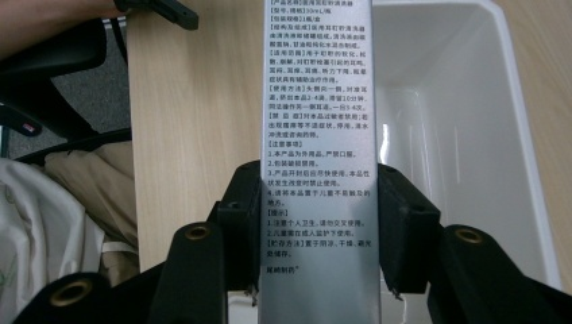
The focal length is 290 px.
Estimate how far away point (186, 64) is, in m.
0.370
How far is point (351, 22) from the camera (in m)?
0.095
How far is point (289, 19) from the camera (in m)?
0.094
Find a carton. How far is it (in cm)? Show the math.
Location: (315, 122)
Edge pixels: (261, 162), (377, 162)
Apparent size = 377 - 261 = 116 px
Physical size: about 3.5 cm
Distance = focal length * physical size / apparent size = 290 * 3.5 / 116 = 8.8 cm
